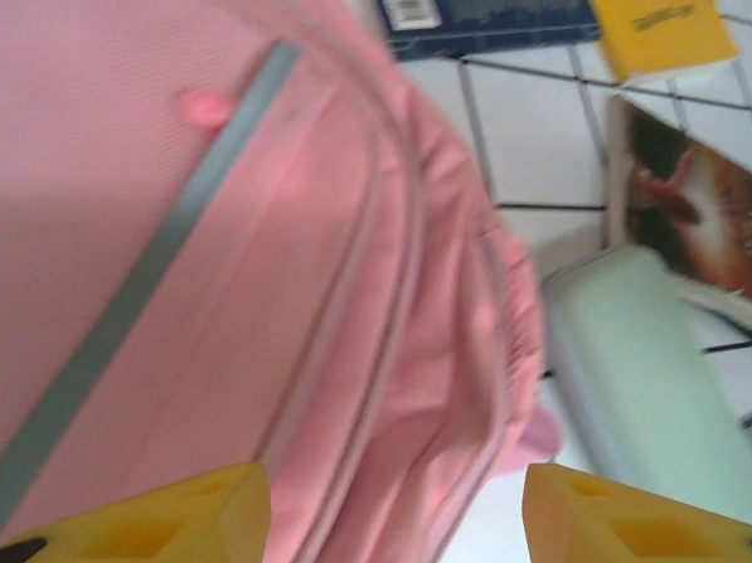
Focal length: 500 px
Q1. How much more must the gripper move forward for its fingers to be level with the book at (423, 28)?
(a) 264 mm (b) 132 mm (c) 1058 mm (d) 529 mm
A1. a

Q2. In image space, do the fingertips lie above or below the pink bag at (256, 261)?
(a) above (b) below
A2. b

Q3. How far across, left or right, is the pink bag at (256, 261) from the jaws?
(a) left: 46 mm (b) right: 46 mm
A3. a

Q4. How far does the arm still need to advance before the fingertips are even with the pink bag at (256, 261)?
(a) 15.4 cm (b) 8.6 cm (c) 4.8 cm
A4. b

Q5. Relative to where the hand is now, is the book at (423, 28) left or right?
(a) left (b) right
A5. b

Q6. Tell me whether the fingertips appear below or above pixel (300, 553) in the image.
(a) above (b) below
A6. a

